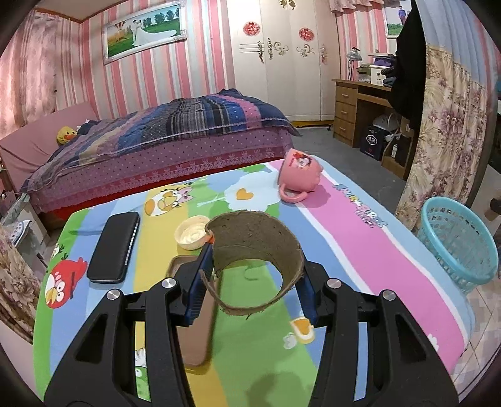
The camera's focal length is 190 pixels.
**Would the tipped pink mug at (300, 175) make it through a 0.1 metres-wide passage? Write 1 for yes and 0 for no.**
1

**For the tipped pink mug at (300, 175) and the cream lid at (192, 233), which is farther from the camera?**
Farther: the tipped pink mug

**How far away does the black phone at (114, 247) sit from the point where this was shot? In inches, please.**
I'd estimate 10.2 inches.

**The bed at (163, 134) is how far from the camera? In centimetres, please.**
Around 93.6 centimetres.

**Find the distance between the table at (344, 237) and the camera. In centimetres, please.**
It's about 26.7 centimetres away.

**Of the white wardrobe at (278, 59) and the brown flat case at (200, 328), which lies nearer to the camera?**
Closer: the brown flat case

